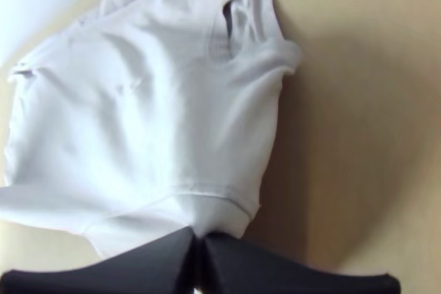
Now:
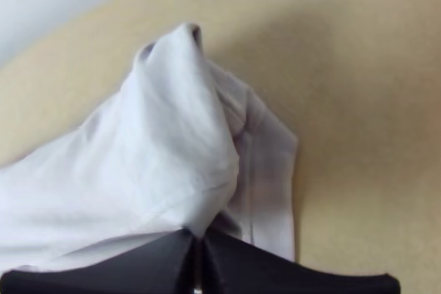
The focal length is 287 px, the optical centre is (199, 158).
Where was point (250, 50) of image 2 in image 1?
out of view
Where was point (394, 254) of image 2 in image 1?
out of view
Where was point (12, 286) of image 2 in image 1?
on the gripper
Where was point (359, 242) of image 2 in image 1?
out of view
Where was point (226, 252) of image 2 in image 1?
on the gripper
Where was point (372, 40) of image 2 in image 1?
out of view
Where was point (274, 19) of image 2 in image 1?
out of view
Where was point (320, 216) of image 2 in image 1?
out of view
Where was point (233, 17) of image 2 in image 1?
out of view
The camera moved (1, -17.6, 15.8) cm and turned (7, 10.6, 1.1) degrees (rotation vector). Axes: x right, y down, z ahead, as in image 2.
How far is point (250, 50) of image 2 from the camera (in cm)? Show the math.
Same point in image 1: out of view, so can't triangulate
Estimated depth ≈ 16.2 cm
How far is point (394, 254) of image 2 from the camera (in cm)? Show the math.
Same point in image 1: out of view, so can't triangulate
Estimated depth ≈ 10.5 cm
